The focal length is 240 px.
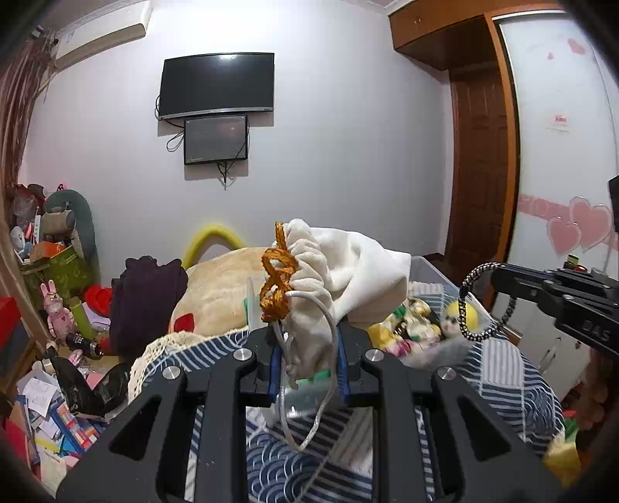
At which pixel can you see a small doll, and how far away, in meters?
(451, 323), 0.222 meters

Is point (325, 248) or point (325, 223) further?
point (325, 223)

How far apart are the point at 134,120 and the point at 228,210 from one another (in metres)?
0.913

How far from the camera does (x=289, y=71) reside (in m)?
1.267

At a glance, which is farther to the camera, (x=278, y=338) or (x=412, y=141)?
(x=412, y=141)

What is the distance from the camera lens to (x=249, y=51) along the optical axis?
3.691ft

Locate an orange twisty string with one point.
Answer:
(277,286)

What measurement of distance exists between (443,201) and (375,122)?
1095 mm

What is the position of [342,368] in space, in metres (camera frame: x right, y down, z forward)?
(0.011, 0.042, 0.076)

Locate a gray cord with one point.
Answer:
(334,361)

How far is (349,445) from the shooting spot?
0.165m

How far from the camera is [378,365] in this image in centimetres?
7.1

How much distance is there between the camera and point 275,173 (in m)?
1.480

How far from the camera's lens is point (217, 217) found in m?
1.440

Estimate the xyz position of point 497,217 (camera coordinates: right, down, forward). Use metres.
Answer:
(1.564, -0.272, 1.519)

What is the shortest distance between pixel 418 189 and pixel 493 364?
1.987 m

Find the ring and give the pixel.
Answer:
(477, 302)

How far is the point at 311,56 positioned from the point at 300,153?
764mm

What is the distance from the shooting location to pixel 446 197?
6.735ft

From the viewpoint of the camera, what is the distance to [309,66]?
4.243 feet

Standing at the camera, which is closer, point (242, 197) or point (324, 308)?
point (324, 308)

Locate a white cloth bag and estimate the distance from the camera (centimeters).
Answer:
[341,267], 12.3 centimeters
